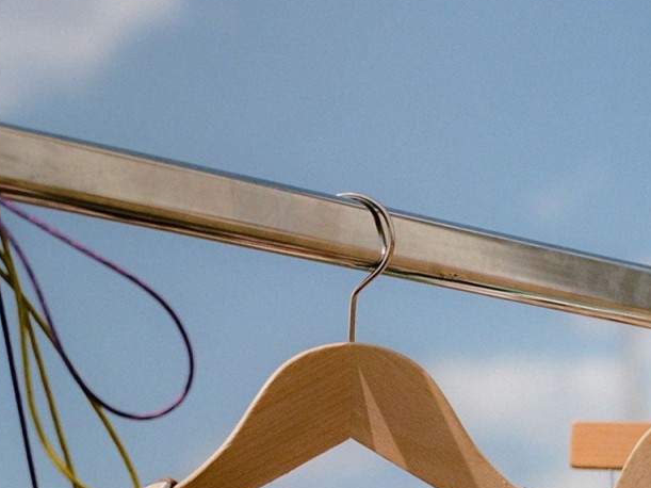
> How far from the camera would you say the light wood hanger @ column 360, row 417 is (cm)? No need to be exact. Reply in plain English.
The distance from the camera to the light wood hanger @ column 360, row 417 is 111 centimetres.
